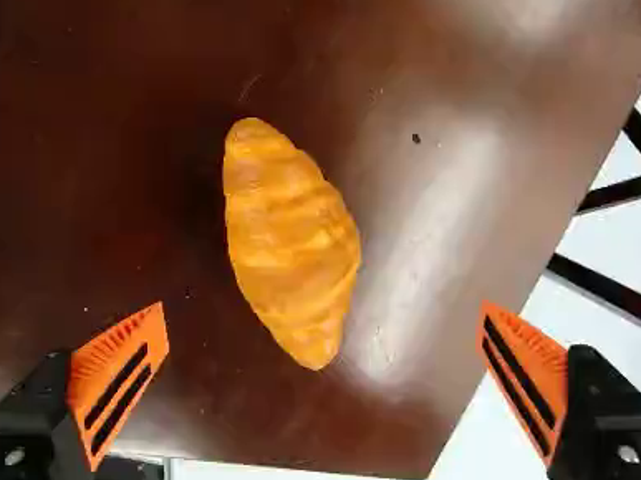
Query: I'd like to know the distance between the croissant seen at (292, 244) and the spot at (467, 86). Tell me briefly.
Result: 149 mm
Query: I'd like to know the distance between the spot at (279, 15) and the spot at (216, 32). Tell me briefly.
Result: 32 mm
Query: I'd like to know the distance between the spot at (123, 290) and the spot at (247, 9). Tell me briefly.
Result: 155 mm
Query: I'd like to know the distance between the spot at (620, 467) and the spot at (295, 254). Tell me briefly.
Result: 132 mm
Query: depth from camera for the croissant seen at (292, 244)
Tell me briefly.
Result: Its depth is about 185 mm.
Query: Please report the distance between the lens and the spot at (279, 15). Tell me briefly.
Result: Roughly 190 mm.
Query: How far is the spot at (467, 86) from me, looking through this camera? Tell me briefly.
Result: Maybe 236 mm.
